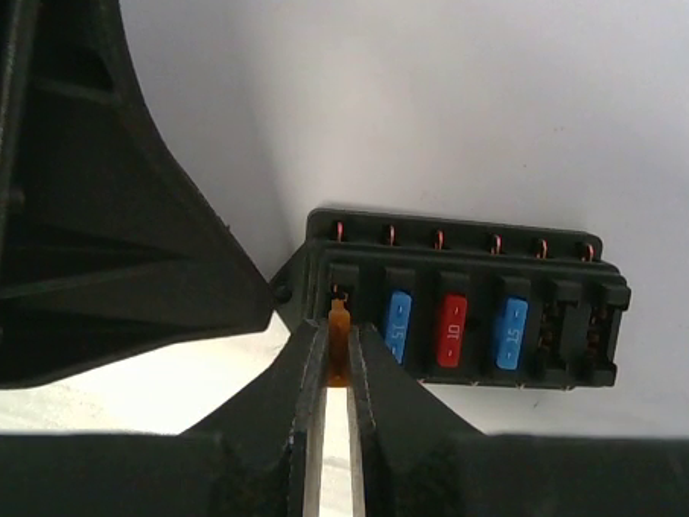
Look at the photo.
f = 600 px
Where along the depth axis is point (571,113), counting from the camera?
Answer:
7.4 in
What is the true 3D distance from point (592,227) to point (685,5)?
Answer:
2.9 in
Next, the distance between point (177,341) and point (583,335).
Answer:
4.4 in
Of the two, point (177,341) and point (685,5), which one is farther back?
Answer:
point (685,5)
